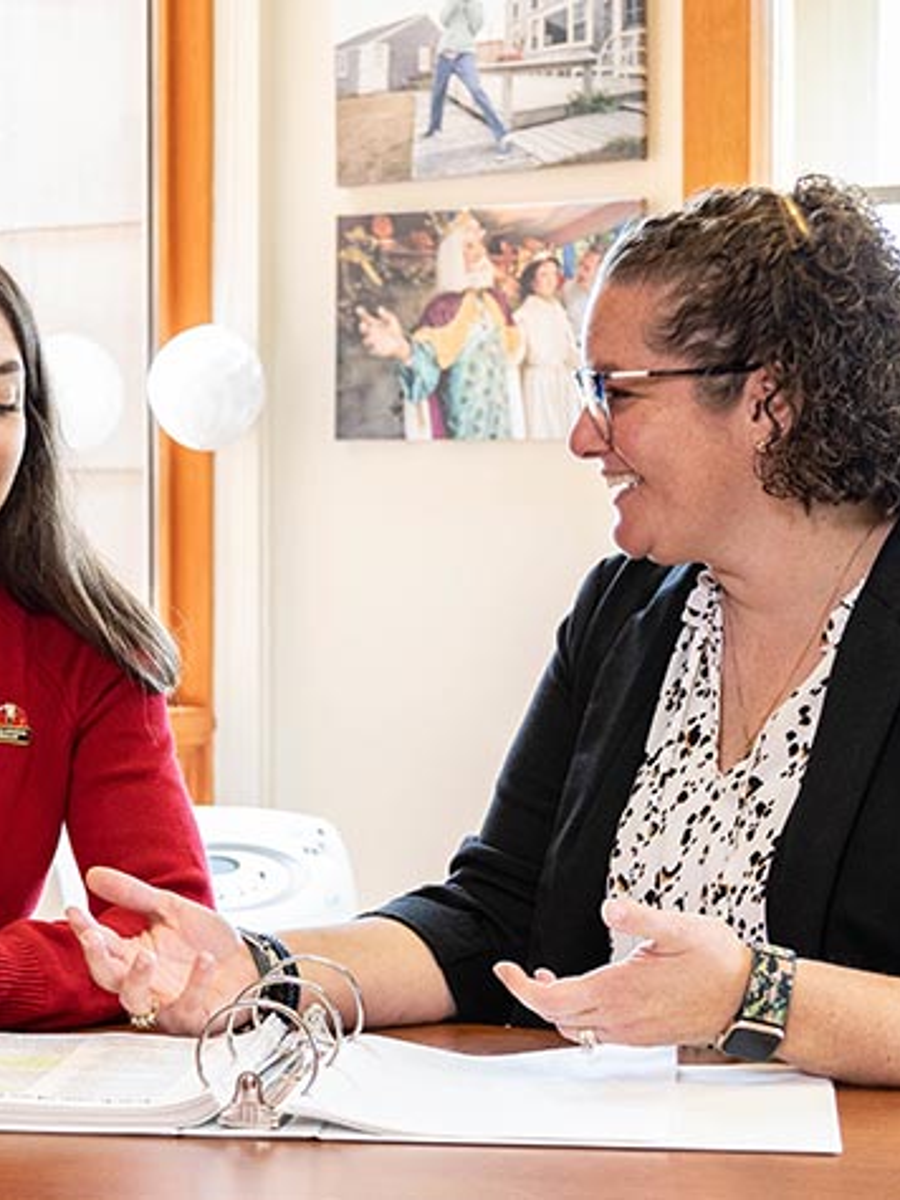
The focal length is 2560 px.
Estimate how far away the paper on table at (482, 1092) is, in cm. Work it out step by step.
Edge pixels: (307, 1084), (672, 1101)
Physical size: about 24.8 cm
Size in the image = sqrt((672 - 307)^2 + (1101 - 1084)^2) = 365 px
Depth = focal length * physical size / size in the image = 2560 * 24.8 / 365 = 173.9 cm
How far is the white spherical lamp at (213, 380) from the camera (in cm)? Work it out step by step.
Edge pixels: (206, 323), (206, 452)
Physical size: about 24.1 cm
Size in the image = 452 - 323 = 129 px
Depth = focal length * physical size / size in the image = 2560 * 24.1 / 129 = 478.3 cm
